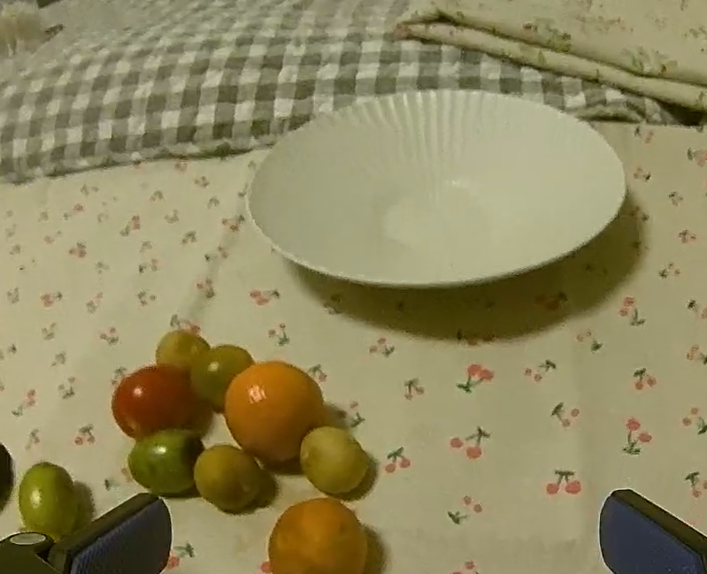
depth to the point at (x=271, y=425) (cm): 25.7
Euclidean the point at (x=47, y=183)–the point at (x=554, y=195) (cm): 41.2
Distance (the point at (x=371, y=393), the point at (x=683, y=512)) (cm): 14.6
camera depth of the point at (x=180, y=342) (cm): 31.4
range offset the point at (x=47, y=183) behind the point at (x=554, y=195) (cm): 15.5
